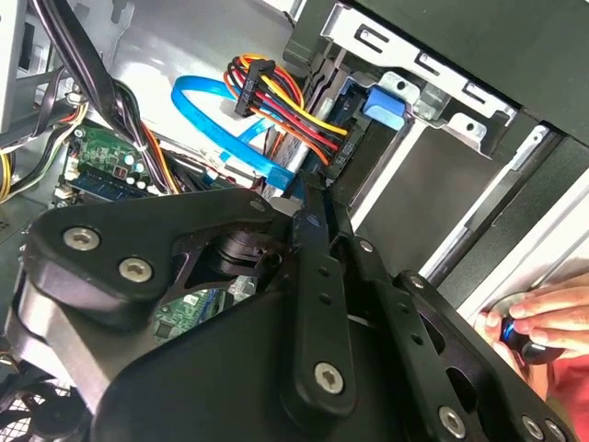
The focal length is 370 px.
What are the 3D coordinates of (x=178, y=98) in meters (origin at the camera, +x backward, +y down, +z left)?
(-0.163, -0.054, 0.051)

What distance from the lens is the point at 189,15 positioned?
27.0cm

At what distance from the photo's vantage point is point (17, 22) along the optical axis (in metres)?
0.129

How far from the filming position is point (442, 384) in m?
0.073

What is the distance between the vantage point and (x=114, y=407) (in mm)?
51

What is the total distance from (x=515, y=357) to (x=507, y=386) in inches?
14.65

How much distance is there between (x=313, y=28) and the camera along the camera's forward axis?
126 mm

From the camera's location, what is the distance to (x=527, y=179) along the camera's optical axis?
15.2 centimetres

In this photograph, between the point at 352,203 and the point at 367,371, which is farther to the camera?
the point at 352,203

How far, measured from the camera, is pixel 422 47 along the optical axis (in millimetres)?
130

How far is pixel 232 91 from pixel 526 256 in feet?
1.206

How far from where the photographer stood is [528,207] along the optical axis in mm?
155

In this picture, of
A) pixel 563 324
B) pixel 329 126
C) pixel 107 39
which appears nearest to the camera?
pixel 329 126

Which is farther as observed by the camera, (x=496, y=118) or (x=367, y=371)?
(x=496, y=118)

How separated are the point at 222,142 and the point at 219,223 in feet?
0.222

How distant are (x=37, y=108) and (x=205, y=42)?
0.126m

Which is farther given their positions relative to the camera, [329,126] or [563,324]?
[563,324]

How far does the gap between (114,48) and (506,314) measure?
1.458 ft

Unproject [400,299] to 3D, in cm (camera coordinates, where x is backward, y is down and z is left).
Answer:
(-9.6, 2.1, -2.8)

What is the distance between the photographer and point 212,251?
0.107 m

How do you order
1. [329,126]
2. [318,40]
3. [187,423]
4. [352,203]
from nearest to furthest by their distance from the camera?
[187,423]
[318,40]
[329,126]
[352,203]

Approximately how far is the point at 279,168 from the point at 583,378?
64.4 cm

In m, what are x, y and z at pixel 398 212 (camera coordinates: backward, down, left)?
(-0.270, -0.005, -0.078)
